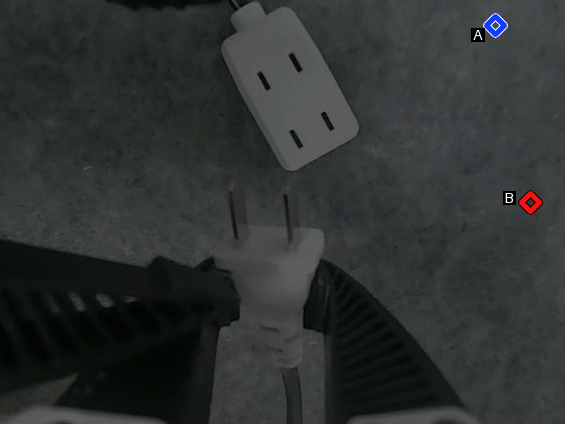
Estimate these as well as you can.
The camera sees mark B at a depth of 0.206 m.
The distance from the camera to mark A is 0.183 m.
